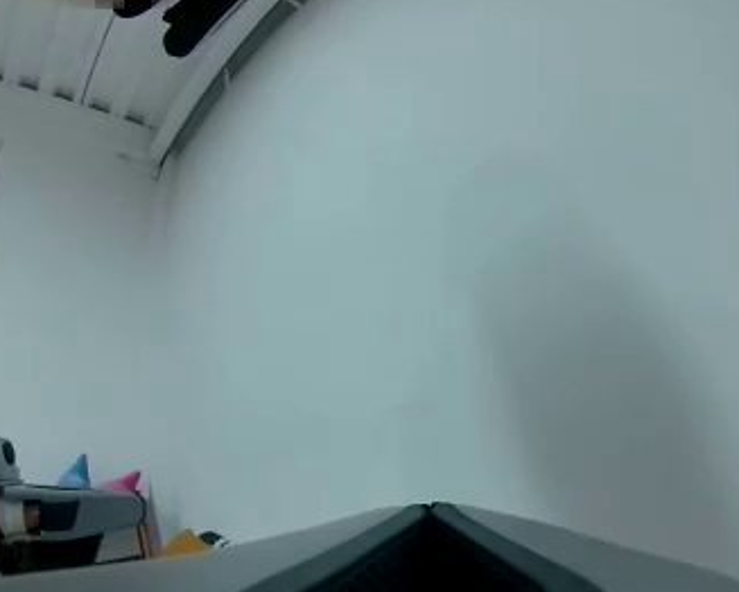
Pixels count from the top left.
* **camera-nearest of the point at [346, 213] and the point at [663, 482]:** point at [663, 482]
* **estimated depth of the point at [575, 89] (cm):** 43.3
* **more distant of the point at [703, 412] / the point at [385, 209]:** point at [385, 209]
